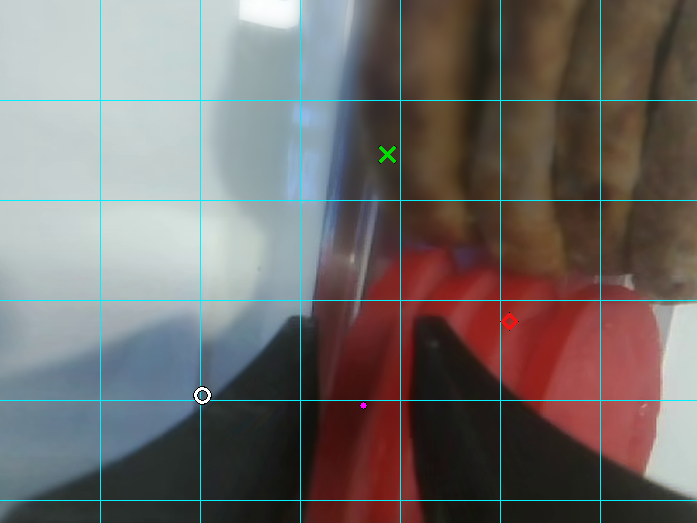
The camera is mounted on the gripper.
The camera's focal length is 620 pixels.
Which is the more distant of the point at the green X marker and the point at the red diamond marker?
The point at the red diamond marker.
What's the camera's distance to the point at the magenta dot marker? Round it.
About 0.12 meters.
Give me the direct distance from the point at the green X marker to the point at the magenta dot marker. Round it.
About 0.05 meters.
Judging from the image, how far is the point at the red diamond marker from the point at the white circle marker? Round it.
About 0.08 meters.
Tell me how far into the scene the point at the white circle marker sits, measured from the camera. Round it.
About 0.17 meters.
